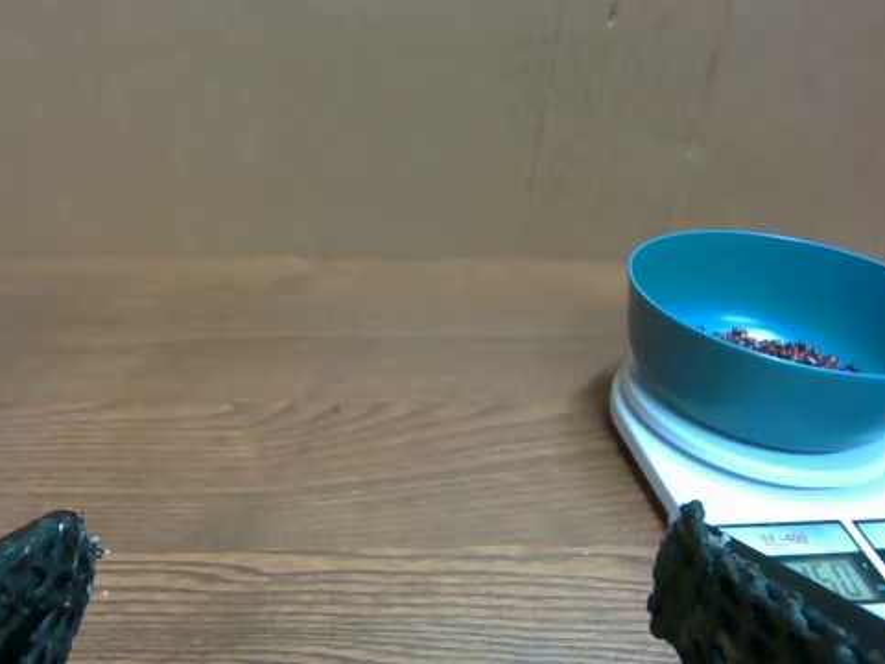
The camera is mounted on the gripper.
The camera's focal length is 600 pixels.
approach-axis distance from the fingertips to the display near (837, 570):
124mm
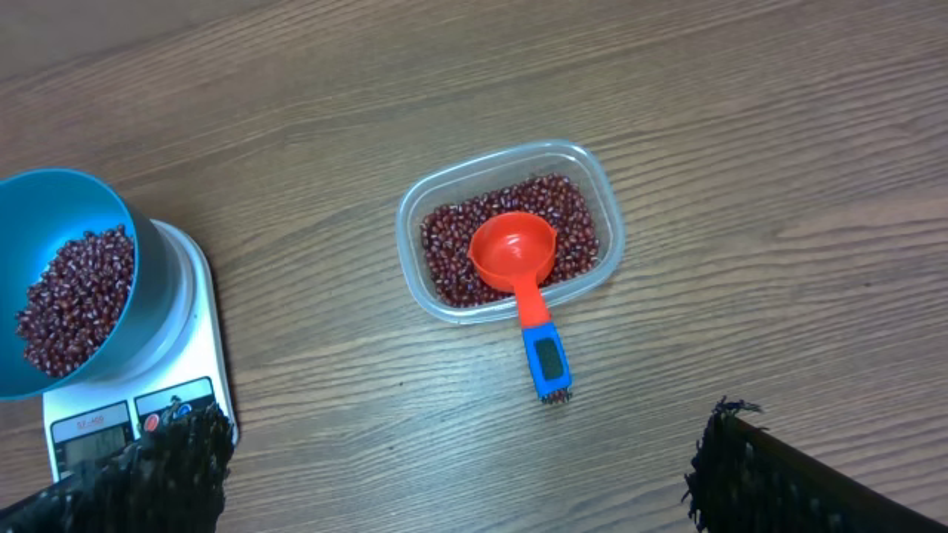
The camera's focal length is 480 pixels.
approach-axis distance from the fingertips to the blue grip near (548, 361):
173mm
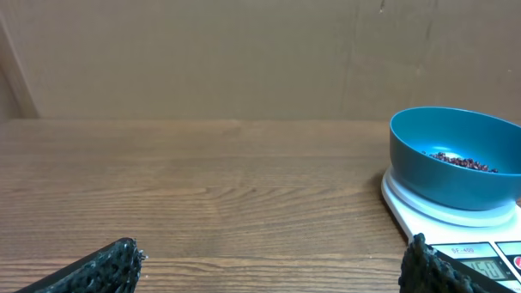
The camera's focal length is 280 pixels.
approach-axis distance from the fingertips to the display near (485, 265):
124mm
